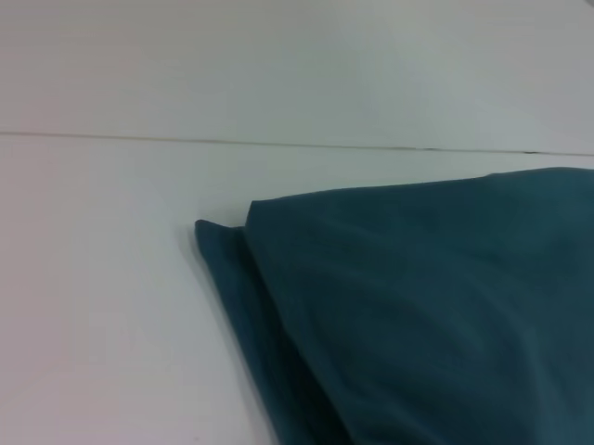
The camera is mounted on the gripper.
The camera sees point (x=546, y=252) at a depth of 36.7cm.
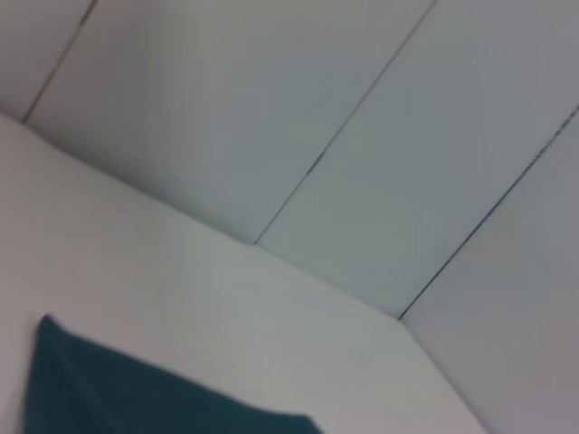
The camera sees point (x=330, y=33) at a depth of 80.3cm.
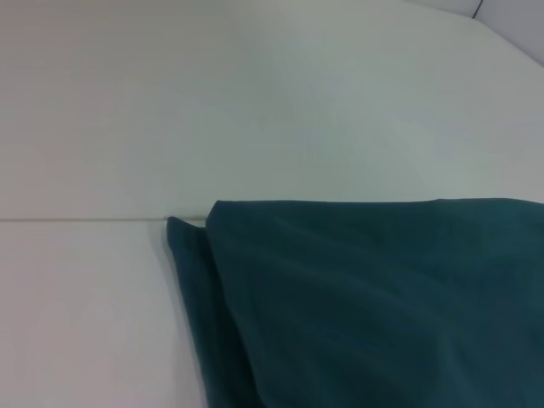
The camera sees point (x=451, y=151) at a depth of 52.7cm.
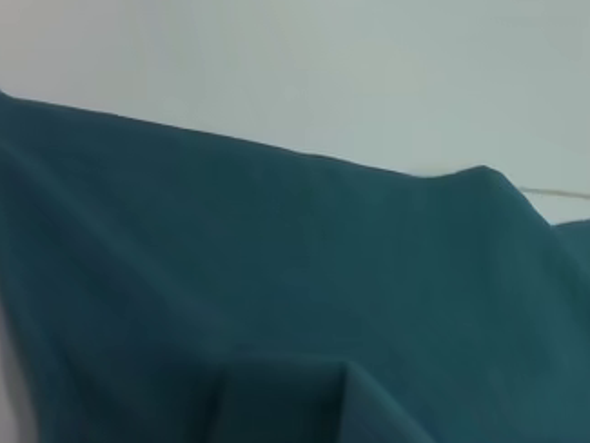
The camera sees point (x=4, y=396) at a depth of 34.1cm.
